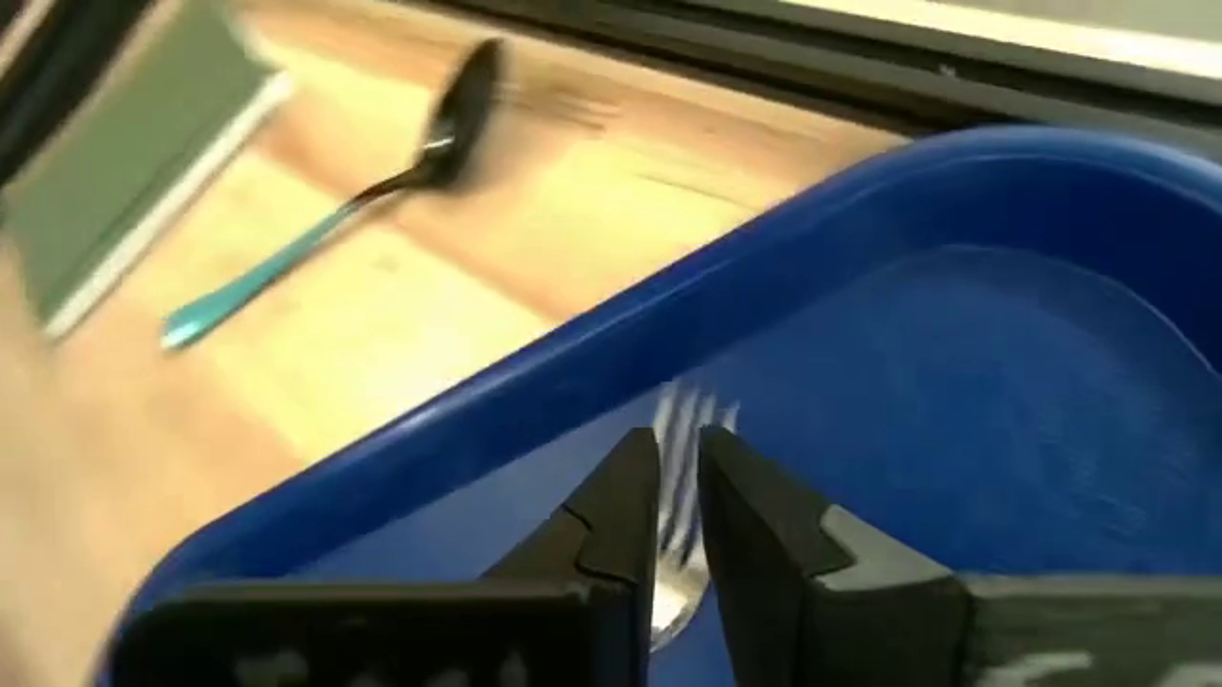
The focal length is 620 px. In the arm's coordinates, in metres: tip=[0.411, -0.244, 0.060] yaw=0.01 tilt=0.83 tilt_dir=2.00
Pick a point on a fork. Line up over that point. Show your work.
Fork: pixel (690, 411)
Going straight down, the gripper lands at: (758, 494)
Gap right in the image ≈ -0.017 m
Gap up in the image ≈ 0.023 m
Image right, in the arm's axes = (cos(yaw), sin(yaw)) = (cos(0.01), sin(0.01)) = (1.000, 0.010)
Image up, in the arm's axes = (-sin(yaw), cos(yaw)) = (-0.010, 1.000)
Move = gap right * image right + gap up * image up = -0.017 * (1.000, 0.010) + 0.023 * (-0.010, 1.000) = (-0.017, 0.023) m
Target = tip + move = (0.411, -0.244) + (-0.017, 0.023) = (0.394, -0.221) m
Length of the move = sqrt((-0.017)^2 + 0.023^2) = 0.029 m
Lined up already (within 0.02 m)? 0.029 >= 0.02, so no
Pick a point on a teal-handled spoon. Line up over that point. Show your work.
Teal-handled spoon: pixel (464, 105)
Going straight down, the gripper lands at: (758, 494)
Gap right in the image ≈ -0.090 m
Gap up in the image ≈ 0.140 m
Image right, in the arm's axes = (cos(yaw), sin(yaw)) = (cos(0.01), sin(0.01)) = (1.000, 0.010)
Image up, in the arm's axes = (-sin(yaw), cos(yaw)) = (-0.010, 1.000)
Move = gap right * image right + gap up * image up = -0.090 * (1.000, 0.010) + 0.140 * (-0.010, 1.000) = (-0.091, 0.139) m
Target = tip + move = (0.411, -0.244) + (-0.091, 0.139) = (0.320, -0.105) m
Length of the move = sqrt((-0.091)^2 + 0.139^2) = 0.166 m
Lined up already (within 0.02 m)? 0.166 >= 0.02, so no
